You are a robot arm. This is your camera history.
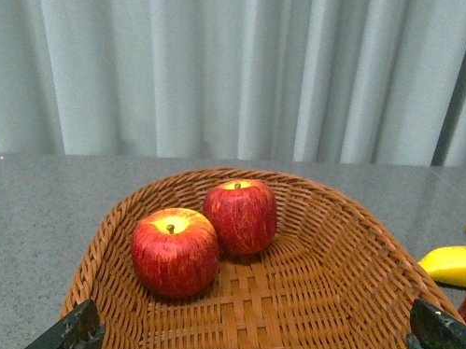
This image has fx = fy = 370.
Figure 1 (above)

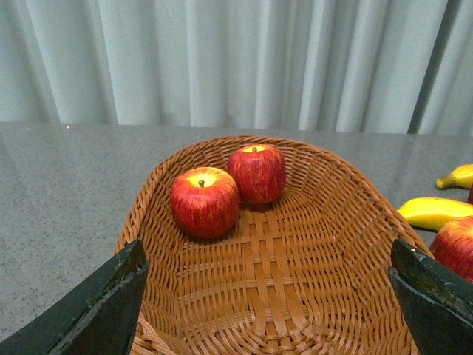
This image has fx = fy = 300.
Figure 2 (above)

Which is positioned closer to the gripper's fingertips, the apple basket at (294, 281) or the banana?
The apple basket

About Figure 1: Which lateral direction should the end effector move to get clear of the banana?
Left

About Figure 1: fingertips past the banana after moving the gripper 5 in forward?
No

